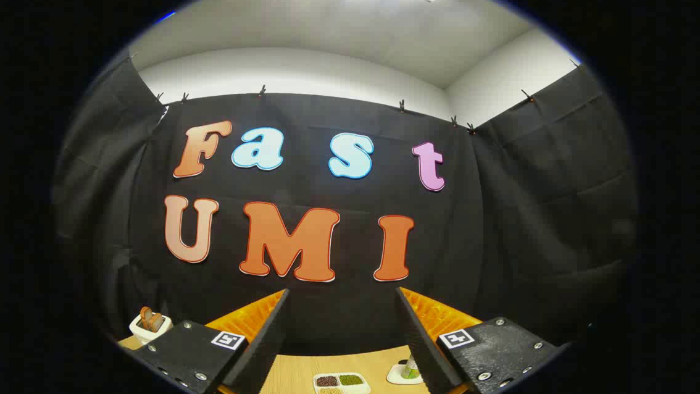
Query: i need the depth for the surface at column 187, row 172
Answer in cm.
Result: ~60.0 cm.
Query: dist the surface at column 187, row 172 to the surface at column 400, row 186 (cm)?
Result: ~85.4 cm.
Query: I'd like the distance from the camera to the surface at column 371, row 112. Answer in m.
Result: ~0.886 m.
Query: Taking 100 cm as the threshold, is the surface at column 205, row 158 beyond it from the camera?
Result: Nope.
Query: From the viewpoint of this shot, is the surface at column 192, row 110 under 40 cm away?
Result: Nope.
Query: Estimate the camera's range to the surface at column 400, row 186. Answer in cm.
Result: ~78.7 cm.
